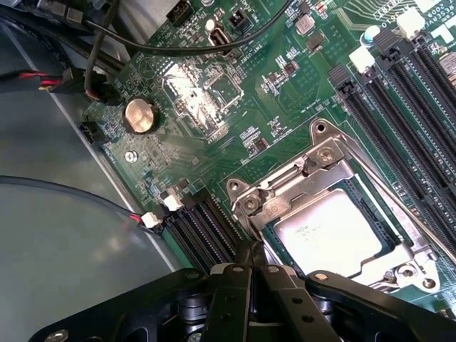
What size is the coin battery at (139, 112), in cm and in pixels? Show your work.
Real span ~ 2.1 cm
Edge pixels: (131, 100), (151, 129)
Span in the image = sqrt((151 - 131)**2 + (129 - 100)**2) = 35 px
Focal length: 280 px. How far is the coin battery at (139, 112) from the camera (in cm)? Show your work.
Depth = focal length * real span / span in the image = 280 * 2.1 / 35 = 16.8 cm
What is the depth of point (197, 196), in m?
0.156
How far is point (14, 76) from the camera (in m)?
0.131
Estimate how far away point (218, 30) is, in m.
0.132
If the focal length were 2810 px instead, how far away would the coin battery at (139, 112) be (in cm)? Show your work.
Depth = focal length * real span / span in the image = 2810 * 2.1 / 35 = 168.6 cm
